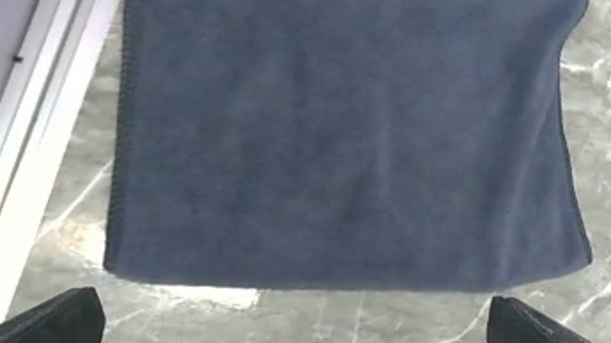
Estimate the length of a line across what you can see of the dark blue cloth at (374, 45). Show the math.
Actual size ≈ 27.4 cm
Edge pixels: (124, 45), (562, 45)
Size in the image = 562 - 124 = 438 px
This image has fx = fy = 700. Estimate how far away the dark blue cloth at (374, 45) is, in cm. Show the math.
Depth = focal length · actual size / size in the image = 700 · 27.4 / 438 = 43.8 cm
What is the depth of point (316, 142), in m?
0.412
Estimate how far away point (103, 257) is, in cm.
38.5
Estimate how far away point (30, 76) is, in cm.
40.5
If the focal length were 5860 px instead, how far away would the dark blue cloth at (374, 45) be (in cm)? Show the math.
Depth = focal length · actual size / size in the image = 5860 · 27.4 / 438 = 366.6 cm
